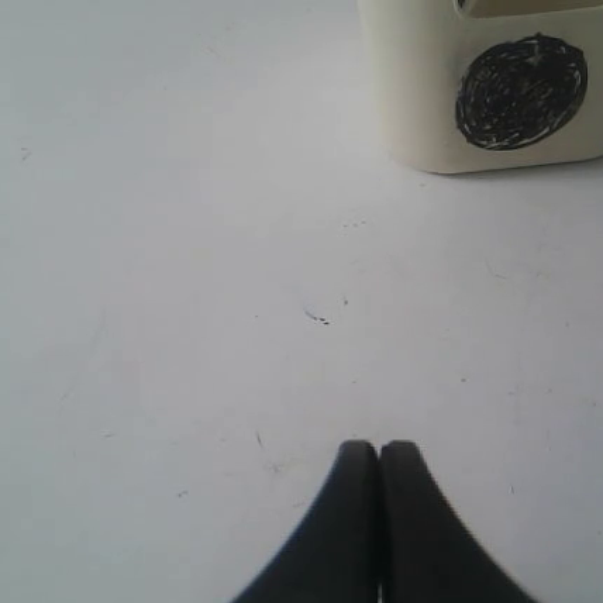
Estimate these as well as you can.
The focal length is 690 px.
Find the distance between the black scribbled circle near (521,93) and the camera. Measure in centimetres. Roughly 35.2 centimetres.
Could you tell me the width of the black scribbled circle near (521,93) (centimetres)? Just about 6.4 centimetres.
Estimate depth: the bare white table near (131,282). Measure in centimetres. About 35.0 centimetres.
